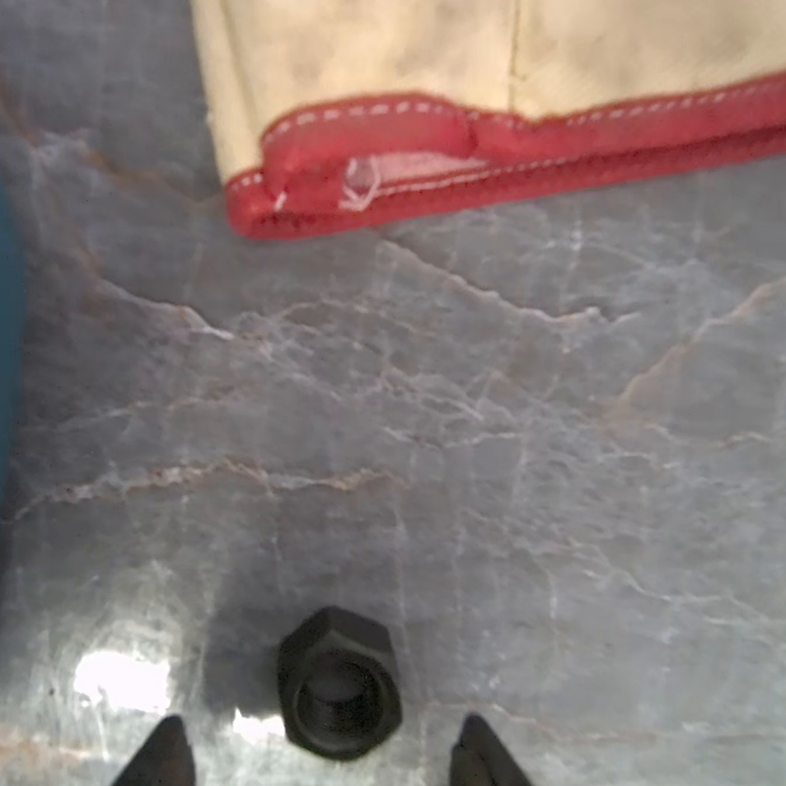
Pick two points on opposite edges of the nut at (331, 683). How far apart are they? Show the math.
Physical size ≈ 2.0 cm
Opposite edges: (278, 690), (395, 676)
Size in pixels = sqrt((395 - 278)^2 + (690 - 676)^2) = 118 px
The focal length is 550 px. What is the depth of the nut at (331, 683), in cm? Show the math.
Depth = focal length * physical size / size in pixels = 550 * 2.0 / 118 = 9.3 cm
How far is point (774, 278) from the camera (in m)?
0.095
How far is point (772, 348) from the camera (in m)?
0.096
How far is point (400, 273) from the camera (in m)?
0.093
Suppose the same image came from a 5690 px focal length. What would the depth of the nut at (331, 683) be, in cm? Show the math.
Depth = focal length * physical size / size in pixels = 5690 * 2.0 / 118 = 96.4 cm
